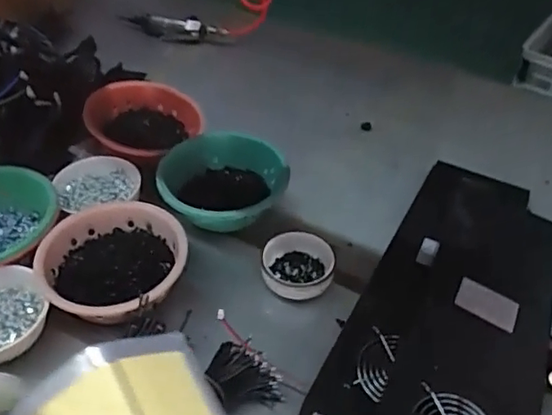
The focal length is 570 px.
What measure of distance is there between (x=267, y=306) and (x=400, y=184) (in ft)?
1.329

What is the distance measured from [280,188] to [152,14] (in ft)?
2.166

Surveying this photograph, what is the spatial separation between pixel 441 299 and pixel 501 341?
7.9 centimetres

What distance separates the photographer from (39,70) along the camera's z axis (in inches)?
40.44

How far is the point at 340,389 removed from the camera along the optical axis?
1.976 feet

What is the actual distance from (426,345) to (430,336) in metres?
0.012

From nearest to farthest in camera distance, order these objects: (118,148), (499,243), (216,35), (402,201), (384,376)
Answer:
(384,376)
(499,243)
(118,148)
(402,201)
(216,35)

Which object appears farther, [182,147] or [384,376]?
[182,147]

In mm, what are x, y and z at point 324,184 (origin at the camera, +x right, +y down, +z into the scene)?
(94, -45, 1094)

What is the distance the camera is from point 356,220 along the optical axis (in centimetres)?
107.7

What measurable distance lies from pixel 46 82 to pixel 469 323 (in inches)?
32.48

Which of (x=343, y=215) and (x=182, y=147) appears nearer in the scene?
(x=182, y=147)

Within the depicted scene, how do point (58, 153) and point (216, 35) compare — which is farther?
point (216, 35)

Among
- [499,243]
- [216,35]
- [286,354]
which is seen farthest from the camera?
[216,35]

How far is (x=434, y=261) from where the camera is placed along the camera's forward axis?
29.10 inches

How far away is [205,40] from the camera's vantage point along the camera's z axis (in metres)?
1.297

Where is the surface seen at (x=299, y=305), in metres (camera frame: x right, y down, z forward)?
(0.030, 0.127, 0.737)

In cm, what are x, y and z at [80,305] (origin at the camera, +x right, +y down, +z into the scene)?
(-22.6, 11.3, 65.3)

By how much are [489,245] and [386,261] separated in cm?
13.7

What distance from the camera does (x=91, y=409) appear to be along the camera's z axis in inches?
11.93

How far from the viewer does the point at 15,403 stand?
1.053ft

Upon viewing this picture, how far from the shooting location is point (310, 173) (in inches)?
43.39

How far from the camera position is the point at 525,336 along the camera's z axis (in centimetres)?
64.3
